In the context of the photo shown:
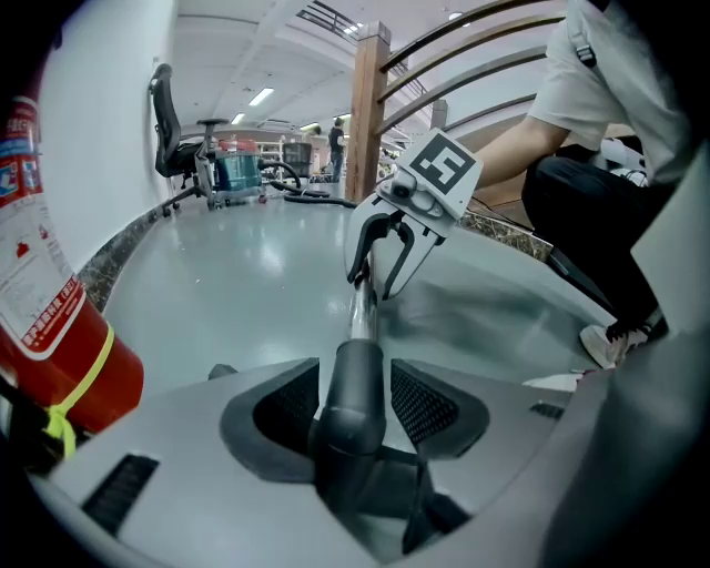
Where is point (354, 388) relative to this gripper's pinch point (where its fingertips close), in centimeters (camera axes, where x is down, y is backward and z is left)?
(0.8, 2.6, 0.8)

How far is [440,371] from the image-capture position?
0.07 meters

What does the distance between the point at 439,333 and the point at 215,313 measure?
34.3cm

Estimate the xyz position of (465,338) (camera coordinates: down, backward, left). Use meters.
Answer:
(0.089, -0.218, -0.167)

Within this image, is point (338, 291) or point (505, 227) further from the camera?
point (505, 227)

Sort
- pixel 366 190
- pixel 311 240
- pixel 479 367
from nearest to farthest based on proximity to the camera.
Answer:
pixel 479 367
pixel 311 240
pixel 366 190

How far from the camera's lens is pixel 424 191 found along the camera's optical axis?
0.563ft

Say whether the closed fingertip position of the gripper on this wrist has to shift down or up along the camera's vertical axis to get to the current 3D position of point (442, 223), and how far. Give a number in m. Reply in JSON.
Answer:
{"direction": "up", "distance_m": 0.121}

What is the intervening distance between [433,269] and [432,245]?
235mm

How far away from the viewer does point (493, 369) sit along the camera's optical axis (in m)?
0.17

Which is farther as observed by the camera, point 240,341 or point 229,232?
point 229,232

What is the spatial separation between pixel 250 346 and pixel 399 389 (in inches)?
7.29

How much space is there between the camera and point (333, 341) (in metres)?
0.20

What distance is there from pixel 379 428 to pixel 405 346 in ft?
0.46

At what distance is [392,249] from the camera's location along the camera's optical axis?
48.1cm

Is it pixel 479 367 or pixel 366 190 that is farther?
pixel 366 190

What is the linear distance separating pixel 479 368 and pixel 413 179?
250 mm

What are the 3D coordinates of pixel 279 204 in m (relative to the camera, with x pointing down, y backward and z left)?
(-0.486, -0.967, 0.484)

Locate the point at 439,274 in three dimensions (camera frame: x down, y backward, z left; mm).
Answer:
(-14, -377, -205)

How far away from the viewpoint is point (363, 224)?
201 millimetres

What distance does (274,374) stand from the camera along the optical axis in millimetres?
67

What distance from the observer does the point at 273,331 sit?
0.21 meters

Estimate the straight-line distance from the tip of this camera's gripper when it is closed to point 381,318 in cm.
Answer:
13.8

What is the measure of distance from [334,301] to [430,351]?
16.1cm

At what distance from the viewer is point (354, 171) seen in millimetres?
1016

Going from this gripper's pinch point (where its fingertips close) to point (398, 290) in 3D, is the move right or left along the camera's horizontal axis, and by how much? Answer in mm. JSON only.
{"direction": "right", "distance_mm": 44}

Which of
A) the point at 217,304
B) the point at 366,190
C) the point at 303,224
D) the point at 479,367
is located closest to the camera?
the point at 479,367
